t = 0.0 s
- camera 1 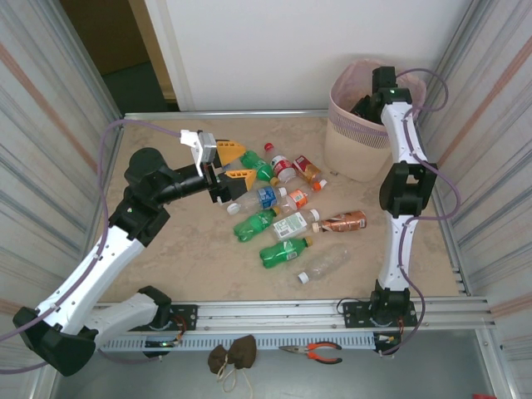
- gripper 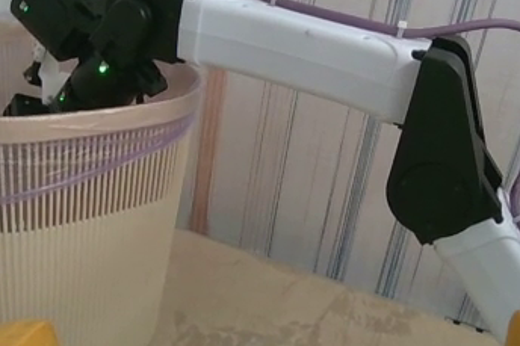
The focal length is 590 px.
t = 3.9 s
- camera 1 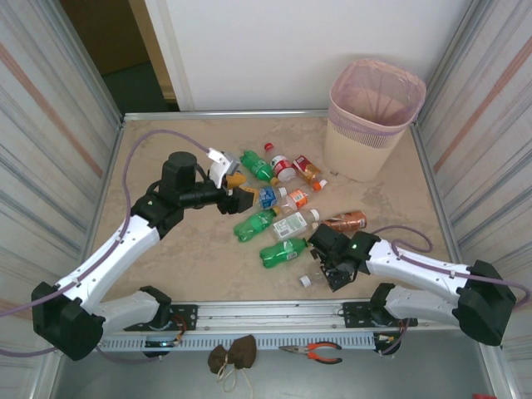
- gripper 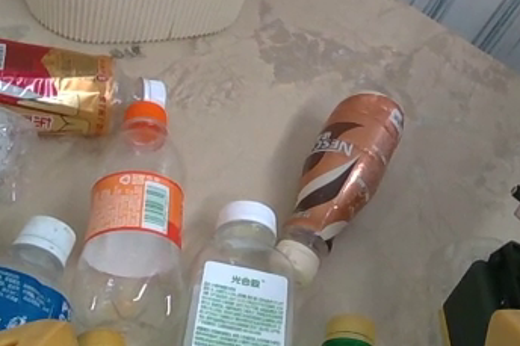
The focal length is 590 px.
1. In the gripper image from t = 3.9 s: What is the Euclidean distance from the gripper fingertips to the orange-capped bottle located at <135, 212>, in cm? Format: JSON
{"answer_cm": 25.6}
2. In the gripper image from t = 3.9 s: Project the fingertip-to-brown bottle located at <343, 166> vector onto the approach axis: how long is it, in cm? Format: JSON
{"answer_cm": 29.6}
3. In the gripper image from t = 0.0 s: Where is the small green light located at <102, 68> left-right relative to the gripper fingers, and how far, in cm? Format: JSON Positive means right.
{"right_cm": -13.8}
